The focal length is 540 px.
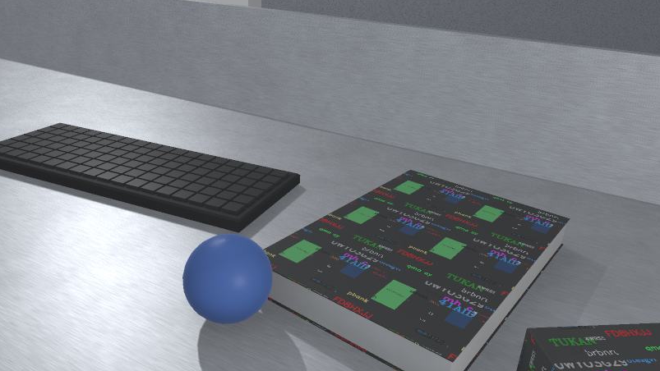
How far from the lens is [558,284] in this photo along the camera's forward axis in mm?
449

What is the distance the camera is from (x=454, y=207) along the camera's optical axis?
0.509 m

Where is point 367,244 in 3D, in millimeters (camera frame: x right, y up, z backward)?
(31, -48, -435)

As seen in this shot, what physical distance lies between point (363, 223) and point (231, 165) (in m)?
0.204

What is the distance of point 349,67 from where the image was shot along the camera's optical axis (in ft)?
2.694

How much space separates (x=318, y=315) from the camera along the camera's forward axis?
14.95 inches

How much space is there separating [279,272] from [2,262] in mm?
232

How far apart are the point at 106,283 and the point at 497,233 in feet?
1.062

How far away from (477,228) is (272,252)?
0.600ft

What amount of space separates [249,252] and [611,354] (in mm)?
228

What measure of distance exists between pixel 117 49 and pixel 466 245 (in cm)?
87.2

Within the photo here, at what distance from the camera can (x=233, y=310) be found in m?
0.351

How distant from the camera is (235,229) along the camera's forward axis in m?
0.496

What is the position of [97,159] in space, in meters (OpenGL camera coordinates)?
(-0.261, 0.029, -0.600)

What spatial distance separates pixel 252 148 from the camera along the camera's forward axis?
70.8 cm

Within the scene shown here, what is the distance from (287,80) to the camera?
0.884 metres

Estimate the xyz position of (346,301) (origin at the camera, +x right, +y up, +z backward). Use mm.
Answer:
(11, -79, -363)

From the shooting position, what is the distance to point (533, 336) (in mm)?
325
